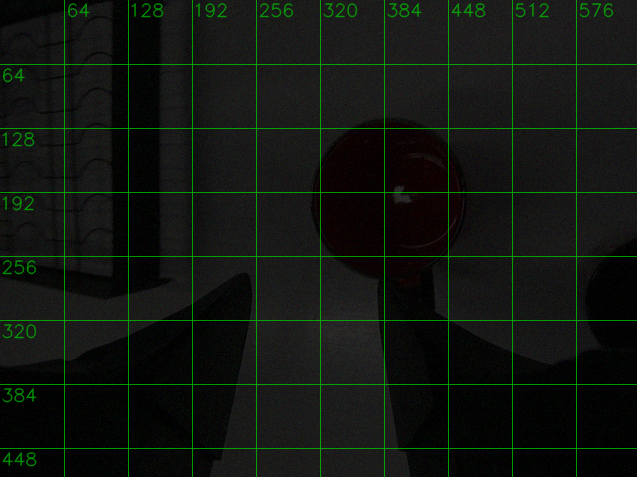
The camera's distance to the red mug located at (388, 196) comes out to 0.289 metres.
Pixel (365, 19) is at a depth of 0.293 metres.
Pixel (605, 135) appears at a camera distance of 0.238 metres.
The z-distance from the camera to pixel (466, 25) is 0.265 metres.
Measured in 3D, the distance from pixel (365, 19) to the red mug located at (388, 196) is 0.136 metres.
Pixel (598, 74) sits 0.237 metres from the camera.
